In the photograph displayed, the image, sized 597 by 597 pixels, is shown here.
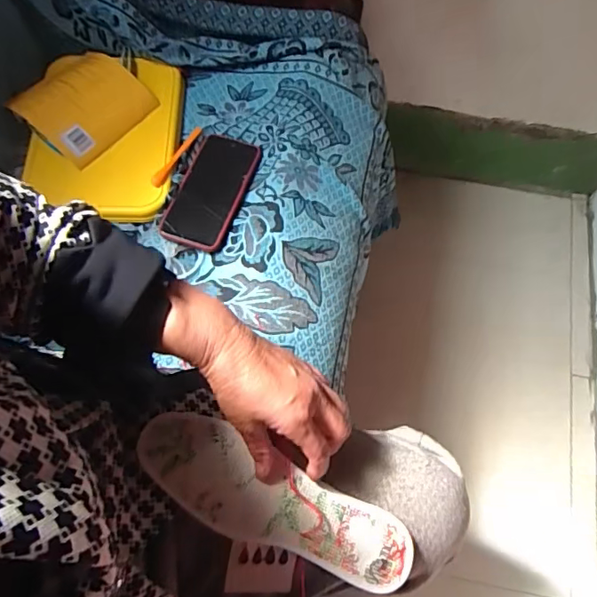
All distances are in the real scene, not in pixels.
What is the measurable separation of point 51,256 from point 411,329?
811 millimetres

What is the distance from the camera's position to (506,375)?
1.03 metres

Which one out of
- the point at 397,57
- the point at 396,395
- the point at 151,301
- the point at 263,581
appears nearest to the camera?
the point at 151,301

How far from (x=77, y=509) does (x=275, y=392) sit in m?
0.18

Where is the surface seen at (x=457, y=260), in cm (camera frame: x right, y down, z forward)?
(34.4, -8.1, 111.3)

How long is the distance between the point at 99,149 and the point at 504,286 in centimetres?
83.3

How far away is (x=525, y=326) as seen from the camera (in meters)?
1.06

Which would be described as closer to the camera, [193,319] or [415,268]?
[193,319]

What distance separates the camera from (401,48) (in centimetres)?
90.1

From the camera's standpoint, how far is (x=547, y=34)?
0.83m

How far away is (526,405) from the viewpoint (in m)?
1.00

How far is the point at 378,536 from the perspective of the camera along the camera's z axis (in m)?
0.43

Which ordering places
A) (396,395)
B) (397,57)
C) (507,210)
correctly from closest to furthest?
(397,57) → (396,395) → (507,210)

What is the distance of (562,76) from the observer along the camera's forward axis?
0.90 meters

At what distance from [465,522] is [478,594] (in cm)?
53.0

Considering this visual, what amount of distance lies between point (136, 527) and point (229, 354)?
0.14 m

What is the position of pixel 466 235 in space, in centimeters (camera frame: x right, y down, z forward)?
(36.8, -13.7, 112.7)

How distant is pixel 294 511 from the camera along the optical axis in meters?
0.42

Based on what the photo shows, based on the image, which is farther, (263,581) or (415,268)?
(415,268)

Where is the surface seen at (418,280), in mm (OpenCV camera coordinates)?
(251, -38, 1077)

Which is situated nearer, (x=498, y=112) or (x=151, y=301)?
(x=151, y=301)

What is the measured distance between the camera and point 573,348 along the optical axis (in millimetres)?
1034
